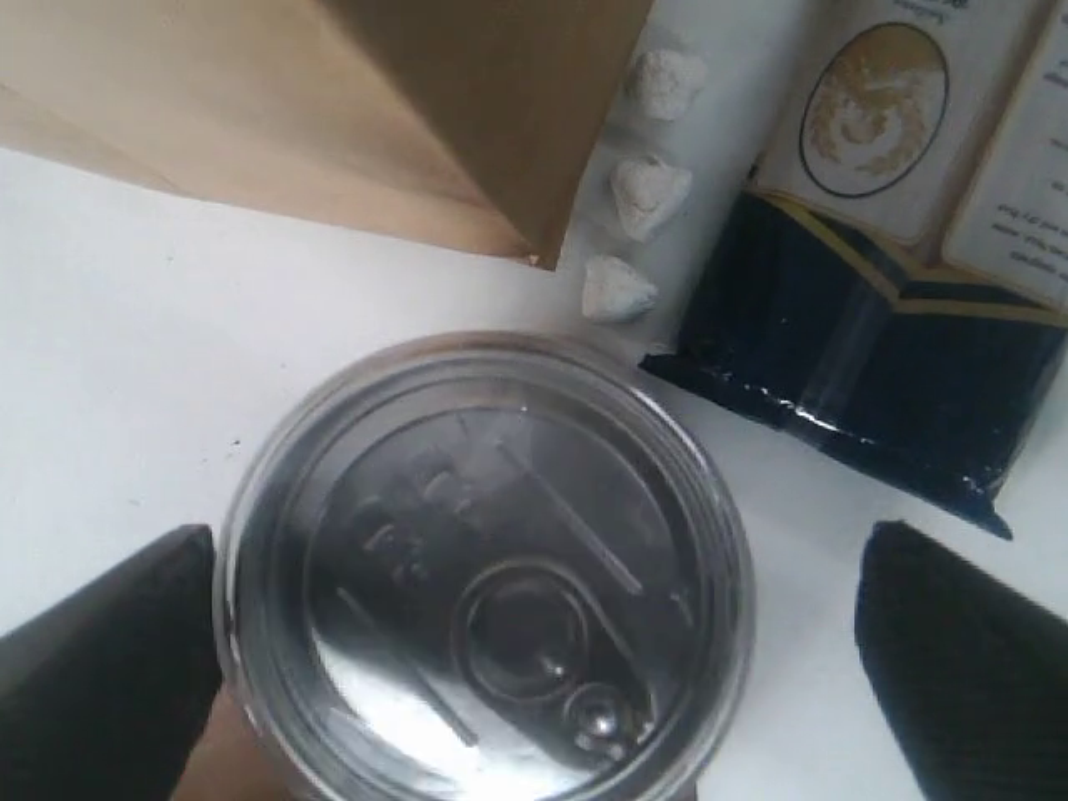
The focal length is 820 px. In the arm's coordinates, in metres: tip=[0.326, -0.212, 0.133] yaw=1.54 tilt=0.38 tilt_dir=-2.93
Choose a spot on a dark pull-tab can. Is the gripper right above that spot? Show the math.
Dark pull-tab can: pixel (483, 584)
Where the gripper would land: (543, 582)
Offset right in the picture ≈ -0.008 m
Offset up in the picture ≈ 0.001 m
Picture right, in the arm's axes = (cos(yaw), sin(yaw)) = (cos(1.54), sin(1.54)) = (0.031, 1.000)
Picture up, in the arm's axes = (-sin(yaw), cos(yaw)) = (-1.000, 0.031)
Move = offset right · picture right + offset up · picture up = -0.008 · (0.031, 1.000) + 0.001 · (-1.000, 0.031) = (-0.001, -0.008) m
New position = tip + move = (0.326, -0.212) + (-0.001, -0.008) = (0.325, -0.220) m
Distance to move = √((-0.001)² + (-0.008)²) = 0.008 m
Lined up (within 0.02 m)? 0.008 < 0.02, so yes
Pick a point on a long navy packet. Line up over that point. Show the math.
Long navy packet: pixel (851, 334)
Where the gripper would land: (543, 582)
Offset right in the picture ≈ 0.069 m
Offset up in the picture ≈ 0.040 m
Picture right, in the arm's axes = (cos(yaw), sin(yaw)) = (cos(1.54), sin(1.54)) = (0.031, 1.000)
Picture up, in the arm's axes = (-sin(yaw), cos(yaw)) = (-1.000, 0.031)
Move = offset right · picture right + offset up · picture up = 0.069 · (0.031, 1.000) + 0.040 · (-1.000, 0.031) = (-0.038, 0.070) m
New position = tip + move = (0.326, -0.212) + (-0.038, 0.070) = (0.288, -0.142) m
Distance to move = √((-0.038)² + 0.070²) = 0.080 m
Lined up before the move (within 0.02 m)? 0.080 ≥ 0.02, so no
